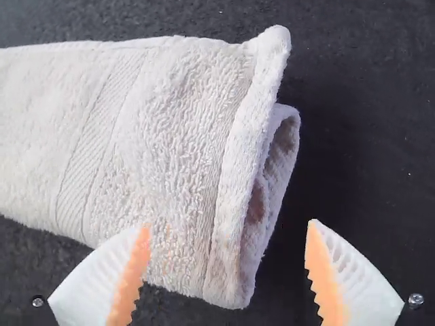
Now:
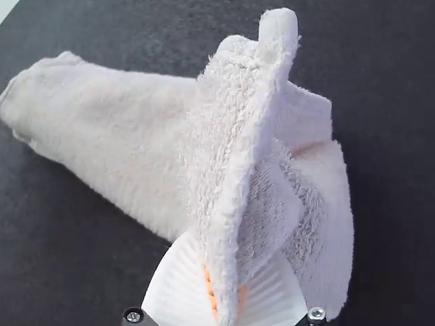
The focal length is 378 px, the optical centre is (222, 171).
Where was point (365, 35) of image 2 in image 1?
out of view
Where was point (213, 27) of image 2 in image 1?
out of view
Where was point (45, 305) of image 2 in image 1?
out of view
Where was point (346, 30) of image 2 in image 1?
out of view
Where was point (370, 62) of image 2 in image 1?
out of view
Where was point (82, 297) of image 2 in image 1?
out of view
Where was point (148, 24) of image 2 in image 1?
out of view
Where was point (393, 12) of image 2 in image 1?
out of view
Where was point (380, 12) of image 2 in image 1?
out of view
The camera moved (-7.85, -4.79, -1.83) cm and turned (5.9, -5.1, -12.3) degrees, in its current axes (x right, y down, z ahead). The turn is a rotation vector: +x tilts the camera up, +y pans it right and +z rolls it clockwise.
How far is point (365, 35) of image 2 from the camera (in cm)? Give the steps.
Same point in image 1: out of view, so can't triangulate
Depth by eye ~ 24.5 cm
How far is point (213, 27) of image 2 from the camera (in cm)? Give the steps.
Same point in image 1: out of view, so can't triangulate
Depth by eye ~ 29.1 cm
